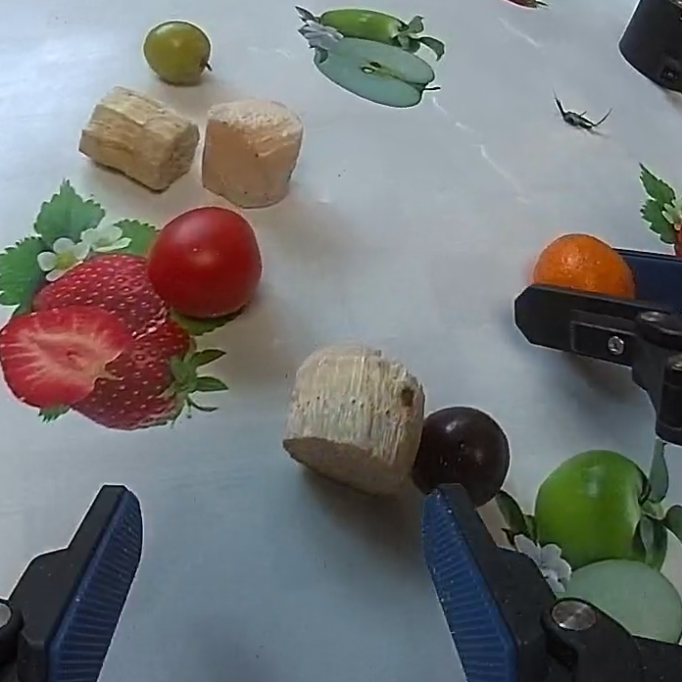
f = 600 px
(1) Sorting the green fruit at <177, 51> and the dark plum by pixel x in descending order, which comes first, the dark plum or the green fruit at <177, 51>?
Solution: the dark plum
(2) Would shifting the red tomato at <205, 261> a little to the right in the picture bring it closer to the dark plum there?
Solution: yes
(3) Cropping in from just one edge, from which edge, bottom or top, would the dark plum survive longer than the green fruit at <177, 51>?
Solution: top
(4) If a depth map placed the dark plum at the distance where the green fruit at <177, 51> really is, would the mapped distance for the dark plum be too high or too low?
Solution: too high
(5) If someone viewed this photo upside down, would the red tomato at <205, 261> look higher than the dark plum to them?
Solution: no
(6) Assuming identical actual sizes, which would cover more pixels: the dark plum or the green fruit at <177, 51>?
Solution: the dark plum
